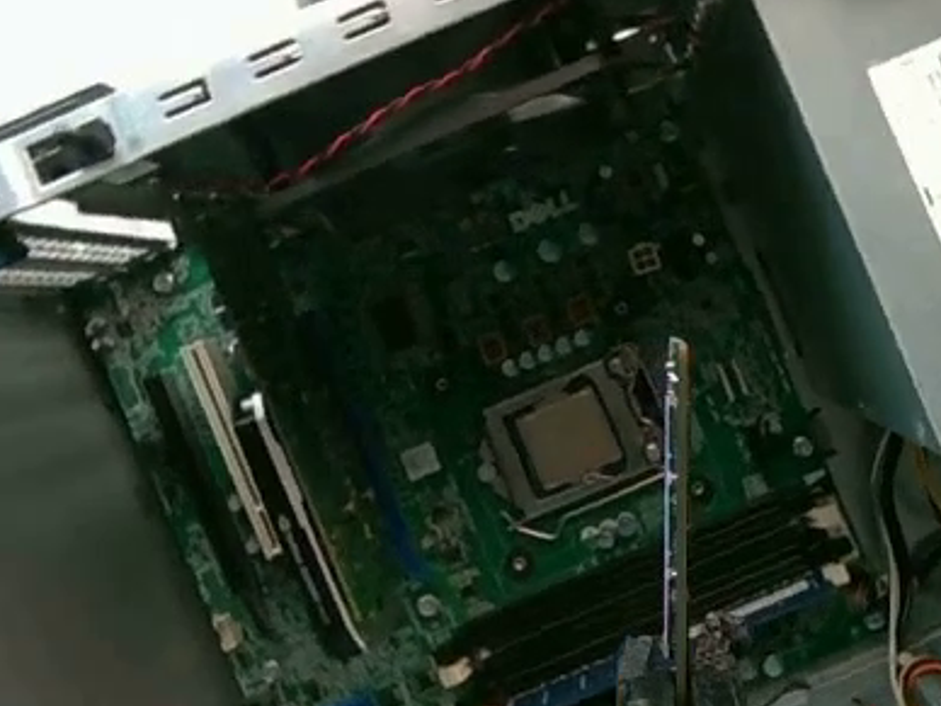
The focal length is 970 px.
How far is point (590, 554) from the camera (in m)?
0.371
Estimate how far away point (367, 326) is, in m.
0.371
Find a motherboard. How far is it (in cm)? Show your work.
Pixel: (384, 389)
Edge pixels: (179, 543), (781, 356)
Size in the image = sqrt((781 - 179)^2 + (543 - 356)^2) = 630 px
True size ≈ 24.4 cm
Depth = focal length * true size / size in the image = 970 * 24.4 / 630 = 37.6 cm
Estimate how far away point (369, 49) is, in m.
0.214
